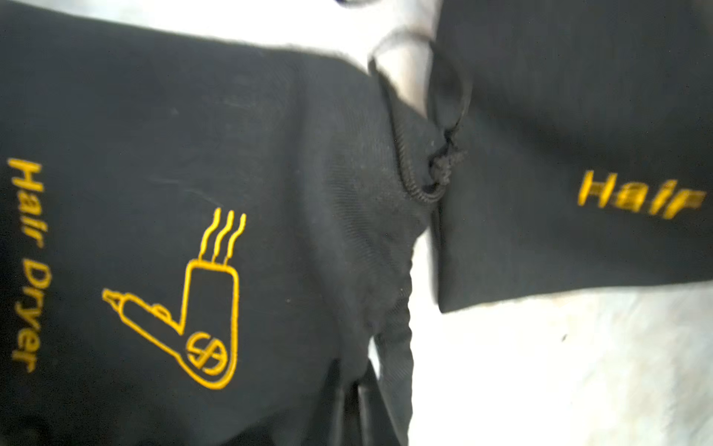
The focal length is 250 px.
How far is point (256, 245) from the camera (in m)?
0.124
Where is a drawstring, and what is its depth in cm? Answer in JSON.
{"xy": [429, 194], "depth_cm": 11.9}
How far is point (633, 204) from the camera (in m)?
0.104
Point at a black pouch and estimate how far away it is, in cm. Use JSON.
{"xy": [575, 203], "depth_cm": 11.3}
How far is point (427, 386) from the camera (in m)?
0.133
